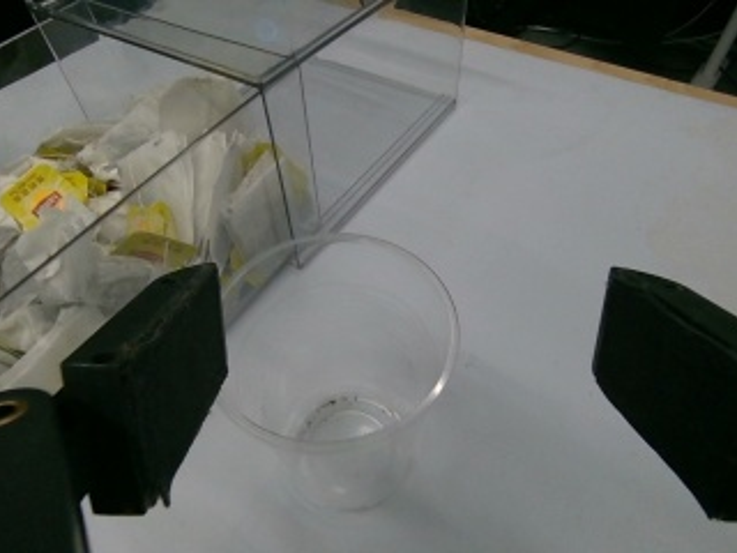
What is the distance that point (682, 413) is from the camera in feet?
0.25

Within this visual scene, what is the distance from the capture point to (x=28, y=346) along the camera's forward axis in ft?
0.51

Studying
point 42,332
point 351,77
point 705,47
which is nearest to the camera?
point 42,332

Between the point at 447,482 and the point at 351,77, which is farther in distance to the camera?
the point at 351,77

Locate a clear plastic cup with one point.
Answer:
[346,355]

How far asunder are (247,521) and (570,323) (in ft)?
0.56

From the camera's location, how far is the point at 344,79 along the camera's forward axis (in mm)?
230

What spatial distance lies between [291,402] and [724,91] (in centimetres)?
177.7

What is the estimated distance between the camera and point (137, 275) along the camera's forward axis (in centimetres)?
18.2

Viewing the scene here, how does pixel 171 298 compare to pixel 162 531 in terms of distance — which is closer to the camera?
pixel 171 298

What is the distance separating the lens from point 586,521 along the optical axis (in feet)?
0.62

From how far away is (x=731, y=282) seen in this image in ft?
0.84

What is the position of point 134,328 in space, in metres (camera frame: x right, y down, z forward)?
(-0.033, 0.007, 0.071)

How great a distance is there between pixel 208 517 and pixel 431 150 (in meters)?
0.25

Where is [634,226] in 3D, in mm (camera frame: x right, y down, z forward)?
(150, -28, 282)

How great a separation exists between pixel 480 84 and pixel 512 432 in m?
0.27

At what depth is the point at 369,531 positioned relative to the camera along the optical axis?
0.19m

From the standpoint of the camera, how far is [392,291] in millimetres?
168

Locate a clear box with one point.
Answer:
(261, 127)
